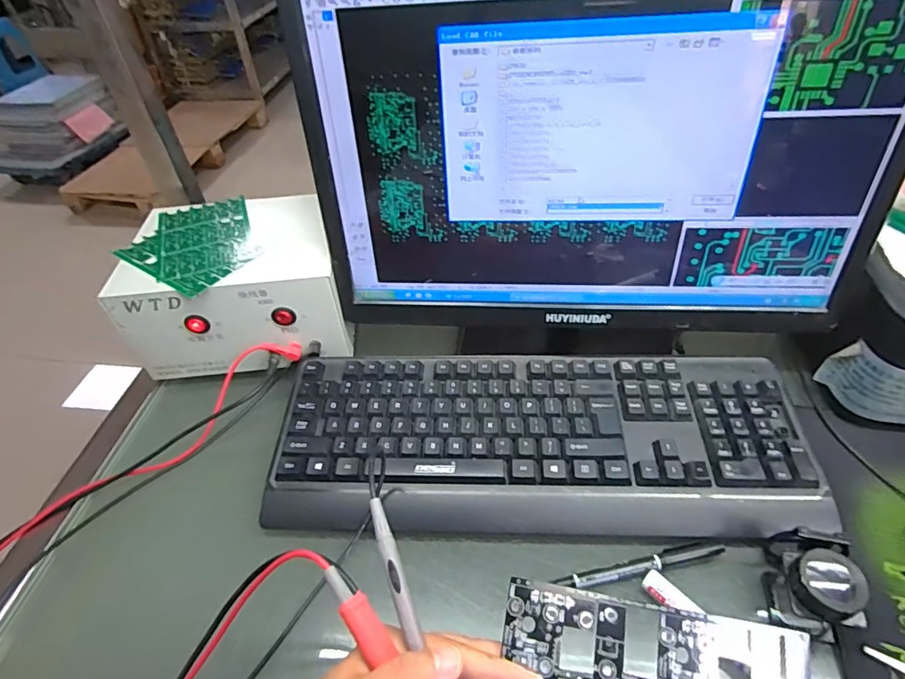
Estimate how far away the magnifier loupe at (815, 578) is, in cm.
33.8
